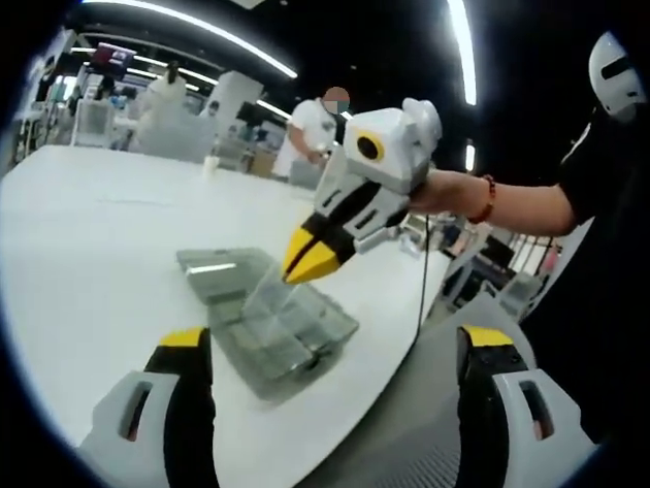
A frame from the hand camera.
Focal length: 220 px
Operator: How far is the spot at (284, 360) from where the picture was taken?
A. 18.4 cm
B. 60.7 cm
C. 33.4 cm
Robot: A.
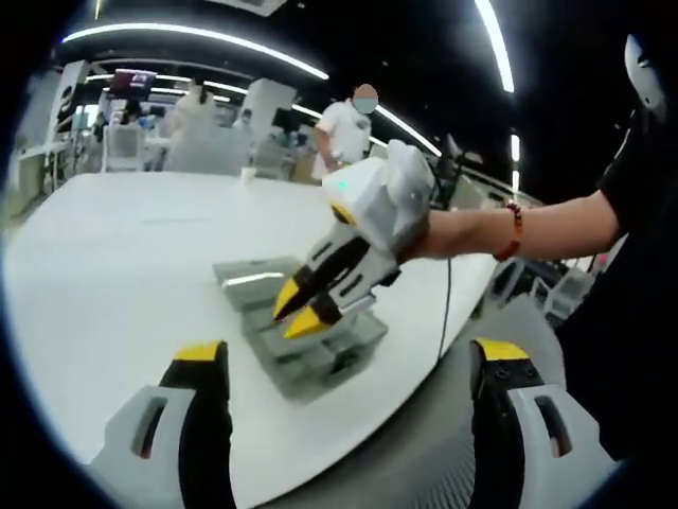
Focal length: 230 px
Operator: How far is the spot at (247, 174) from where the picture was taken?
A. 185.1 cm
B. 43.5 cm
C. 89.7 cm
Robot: C.
